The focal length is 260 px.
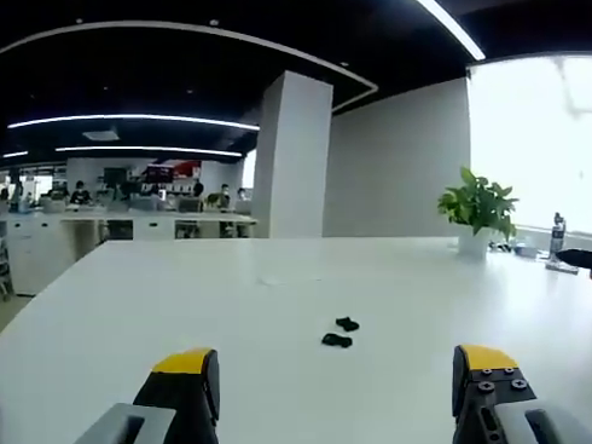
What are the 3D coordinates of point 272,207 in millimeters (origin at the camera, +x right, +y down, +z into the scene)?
(-260, -159, 2816)

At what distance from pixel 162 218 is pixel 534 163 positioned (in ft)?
10.99

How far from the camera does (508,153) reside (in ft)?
5.77

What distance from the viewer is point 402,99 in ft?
9.17

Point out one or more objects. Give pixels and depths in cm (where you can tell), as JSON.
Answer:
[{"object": "white table", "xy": [111, 304]}, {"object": "potted plant", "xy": [477, 209], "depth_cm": 83.3}]

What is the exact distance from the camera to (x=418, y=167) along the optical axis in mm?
2599

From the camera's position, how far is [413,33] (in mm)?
1825

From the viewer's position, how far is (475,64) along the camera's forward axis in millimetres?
1911

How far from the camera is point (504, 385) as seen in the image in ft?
0.16

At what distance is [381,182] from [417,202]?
2.032 ft

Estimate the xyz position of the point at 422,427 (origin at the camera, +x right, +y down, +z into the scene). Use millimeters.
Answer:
(83, 144, 119)

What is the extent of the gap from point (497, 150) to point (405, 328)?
2.54 m

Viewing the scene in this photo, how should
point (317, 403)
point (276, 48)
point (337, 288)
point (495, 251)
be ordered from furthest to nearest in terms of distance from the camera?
point (276, 48), point (495, 251), point (337, 288), point (317, 403)

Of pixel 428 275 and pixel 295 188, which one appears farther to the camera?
pixel 295 188

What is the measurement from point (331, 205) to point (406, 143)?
60.89 inches

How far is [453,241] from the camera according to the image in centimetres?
128.7

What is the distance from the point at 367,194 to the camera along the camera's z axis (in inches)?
128.81

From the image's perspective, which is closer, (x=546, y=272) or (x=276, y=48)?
(x=546, y=272)
